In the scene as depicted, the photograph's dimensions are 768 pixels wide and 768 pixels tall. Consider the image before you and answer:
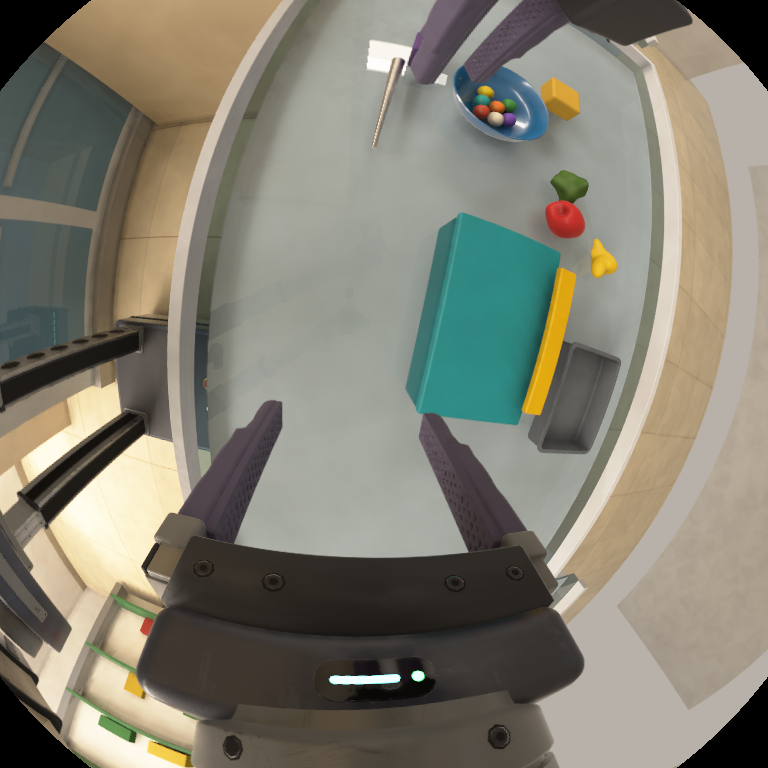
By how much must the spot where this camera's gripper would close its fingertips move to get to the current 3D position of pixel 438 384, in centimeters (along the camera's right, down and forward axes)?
(8.6, -2.0, 19.3)

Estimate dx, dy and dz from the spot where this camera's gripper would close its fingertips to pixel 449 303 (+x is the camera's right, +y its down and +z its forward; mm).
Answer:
(96, -116, 164)

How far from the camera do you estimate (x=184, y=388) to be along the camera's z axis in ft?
1.268

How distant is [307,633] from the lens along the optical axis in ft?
0.118

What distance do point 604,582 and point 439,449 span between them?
4661mm

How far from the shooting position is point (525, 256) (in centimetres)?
32.1

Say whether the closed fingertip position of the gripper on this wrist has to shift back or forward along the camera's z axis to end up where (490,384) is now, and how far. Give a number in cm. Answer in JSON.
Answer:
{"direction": "forward", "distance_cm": 20.2}

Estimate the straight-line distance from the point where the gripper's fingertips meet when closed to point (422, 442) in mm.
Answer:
42

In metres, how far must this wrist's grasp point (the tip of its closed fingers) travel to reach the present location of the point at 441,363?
0.210

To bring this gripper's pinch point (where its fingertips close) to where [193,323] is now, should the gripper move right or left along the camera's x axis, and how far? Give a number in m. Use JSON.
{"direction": "left", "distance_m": 0.281}

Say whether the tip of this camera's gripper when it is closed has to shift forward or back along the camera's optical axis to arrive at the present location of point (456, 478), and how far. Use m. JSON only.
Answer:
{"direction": "back", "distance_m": 0.055}

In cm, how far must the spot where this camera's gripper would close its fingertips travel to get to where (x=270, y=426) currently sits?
5.0

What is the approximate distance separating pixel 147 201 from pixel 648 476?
4145mm

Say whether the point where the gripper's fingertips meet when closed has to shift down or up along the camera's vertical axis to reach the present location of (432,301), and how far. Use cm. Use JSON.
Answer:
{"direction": "up", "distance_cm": 13.0}

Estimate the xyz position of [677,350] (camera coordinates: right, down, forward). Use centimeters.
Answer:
(235.0, -26.8, 147.0)

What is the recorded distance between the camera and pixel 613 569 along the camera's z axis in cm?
240.4

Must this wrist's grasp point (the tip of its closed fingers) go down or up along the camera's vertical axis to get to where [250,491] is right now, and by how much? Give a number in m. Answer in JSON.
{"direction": "down", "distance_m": 0.021}

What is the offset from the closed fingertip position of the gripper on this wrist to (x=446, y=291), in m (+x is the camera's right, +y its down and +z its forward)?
(0.092, -0.130, 0.160)

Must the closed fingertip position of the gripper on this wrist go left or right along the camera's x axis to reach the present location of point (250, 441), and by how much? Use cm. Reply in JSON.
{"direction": "left", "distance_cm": 3.7}

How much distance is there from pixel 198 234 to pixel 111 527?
2.510 metres
